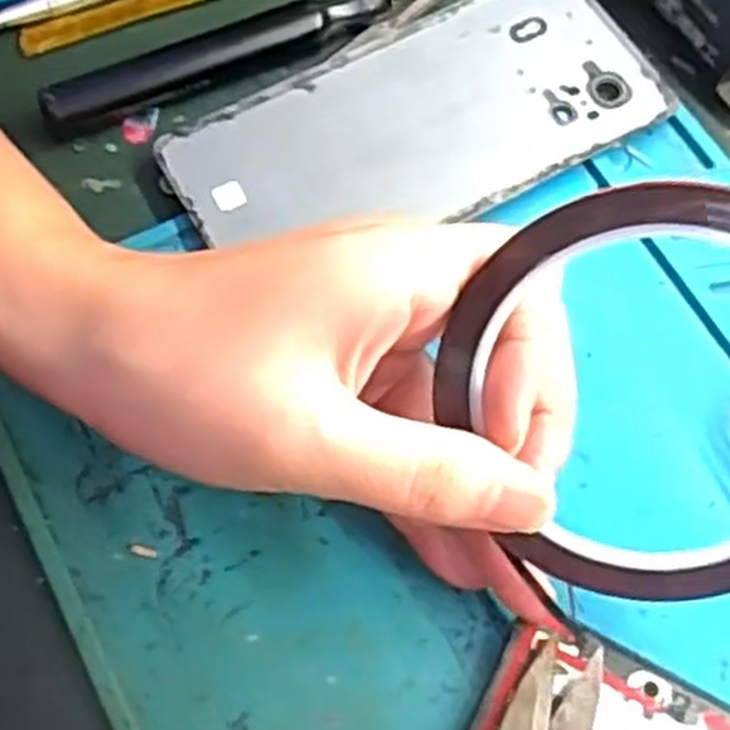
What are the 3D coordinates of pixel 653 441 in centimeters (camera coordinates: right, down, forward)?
(8.5, 2.3, 30.0)

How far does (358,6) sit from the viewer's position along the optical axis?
0.339 metres

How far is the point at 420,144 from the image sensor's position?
32.4 centimetres

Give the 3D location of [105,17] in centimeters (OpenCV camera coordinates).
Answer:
(-9.1, -12.2, 34.2)

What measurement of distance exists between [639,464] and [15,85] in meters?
0.237

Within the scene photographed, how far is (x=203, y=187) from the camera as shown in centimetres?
31.3

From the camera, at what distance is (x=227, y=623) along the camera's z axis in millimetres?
270

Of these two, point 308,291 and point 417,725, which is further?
point 417,725

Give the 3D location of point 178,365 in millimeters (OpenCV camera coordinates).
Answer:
(-41, 0, 219)

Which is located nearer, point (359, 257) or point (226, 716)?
point (359, 257)

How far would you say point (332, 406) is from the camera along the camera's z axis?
22.1cm

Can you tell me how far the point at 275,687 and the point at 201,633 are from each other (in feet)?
0.080

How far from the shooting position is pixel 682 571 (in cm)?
24.1

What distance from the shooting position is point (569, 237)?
222 mm

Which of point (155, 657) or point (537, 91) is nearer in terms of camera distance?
point (155, 657)

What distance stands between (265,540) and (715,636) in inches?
4.96

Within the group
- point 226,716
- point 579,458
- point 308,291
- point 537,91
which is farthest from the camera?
point 537,91

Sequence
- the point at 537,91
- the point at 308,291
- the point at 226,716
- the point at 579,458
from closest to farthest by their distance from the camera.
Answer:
the point at 308,291
the point at 226,716
the point at 579,458
the point at 537,91

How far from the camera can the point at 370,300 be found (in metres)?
0.221

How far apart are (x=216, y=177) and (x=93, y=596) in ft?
0.439

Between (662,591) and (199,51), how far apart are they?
0.217 meters

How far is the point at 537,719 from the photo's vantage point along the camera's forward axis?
0.834ft

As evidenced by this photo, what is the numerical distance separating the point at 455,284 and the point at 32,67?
7.55 inches
